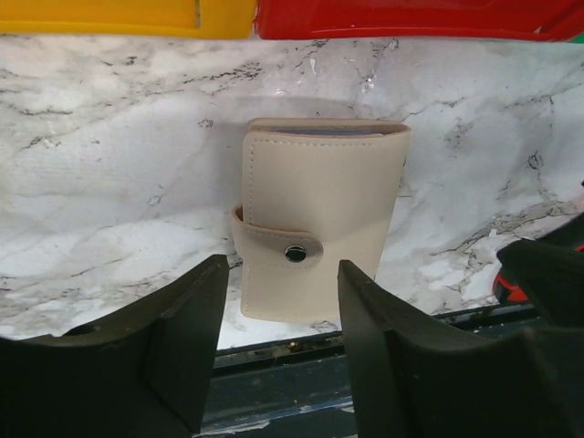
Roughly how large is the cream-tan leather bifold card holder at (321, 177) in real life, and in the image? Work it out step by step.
True span ~ 10.7 cm
Edge pixels: (297, 322), (329, 120)
Span in the image = sqrt((329 - 297)**2 + (322 - 120)**2) = 205 px
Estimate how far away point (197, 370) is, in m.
0.11
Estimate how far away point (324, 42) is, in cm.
14.5
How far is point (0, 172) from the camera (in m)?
0.14
